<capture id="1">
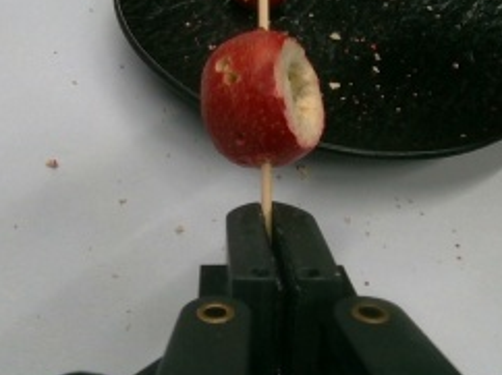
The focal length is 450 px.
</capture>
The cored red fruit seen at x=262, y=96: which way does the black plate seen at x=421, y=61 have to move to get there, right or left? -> left
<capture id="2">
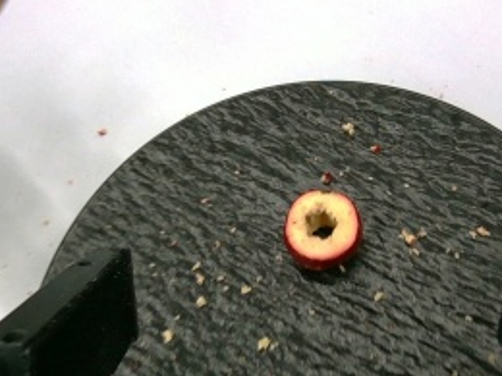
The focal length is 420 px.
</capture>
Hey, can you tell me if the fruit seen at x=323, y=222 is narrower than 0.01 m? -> no
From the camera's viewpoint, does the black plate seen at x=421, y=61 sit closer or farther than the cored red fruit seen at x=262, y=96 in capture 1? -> farther
